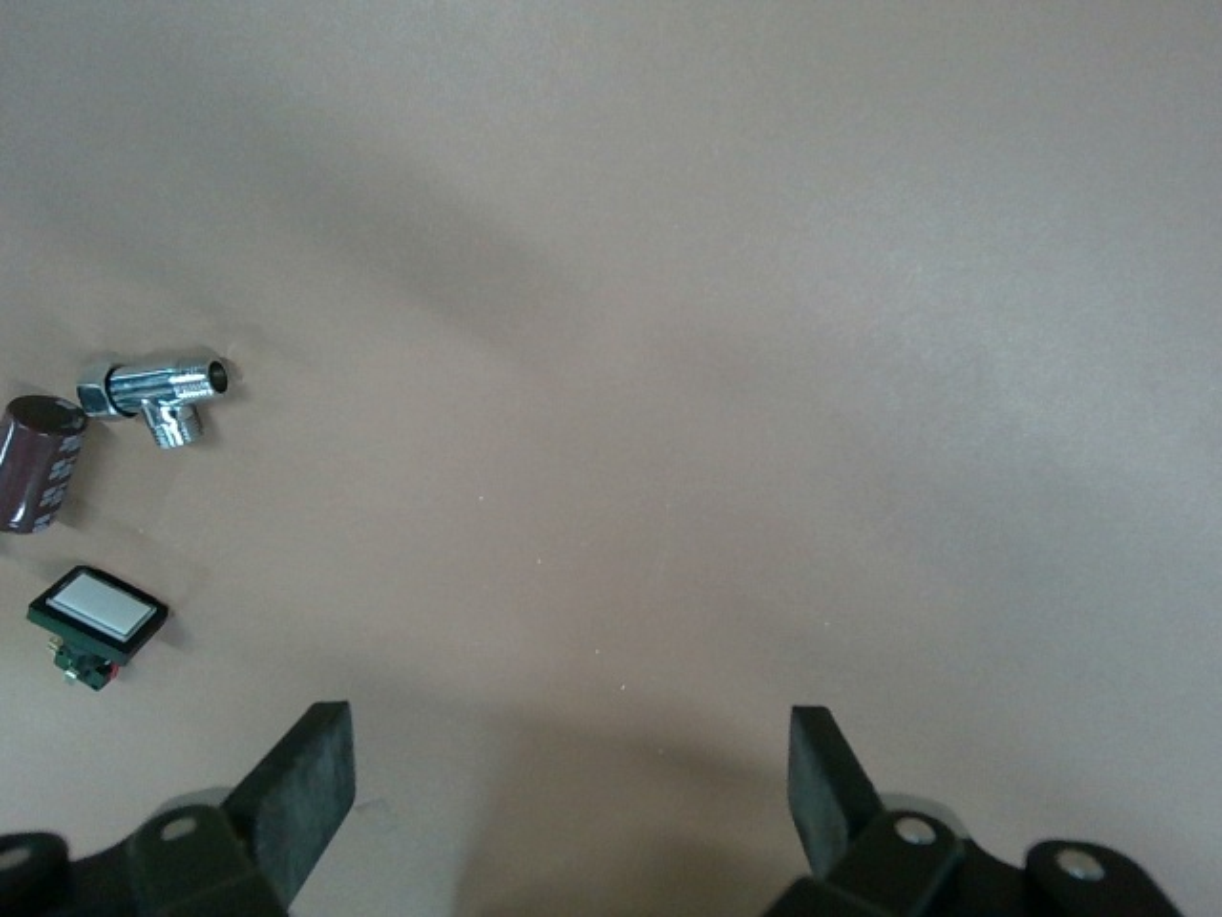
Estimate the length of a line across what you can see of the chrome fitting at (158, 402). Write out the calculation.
Real size ≈ 5.1 cm
Endpoints: (83, 407), (207, 400)
Size in the image = √((207 − 83)² + (407 − 400)²) = 124 px
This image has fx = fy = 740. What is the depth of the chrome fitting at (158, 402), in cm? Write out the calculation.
Distance from the camera = focal length × real size / size in the image = 740 × 5.1 / 124 = 30.4 cm
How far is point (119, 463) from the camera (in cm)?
35.4
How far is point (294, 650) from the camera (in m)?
0.392
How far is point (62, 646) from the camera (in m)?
0.382
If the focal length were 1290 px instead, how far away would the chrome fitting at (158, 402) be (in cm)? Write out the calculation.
Distance from the camera = focal length × real size / size in the image = 1290 × 5.1 / 124 = 53.1 cm
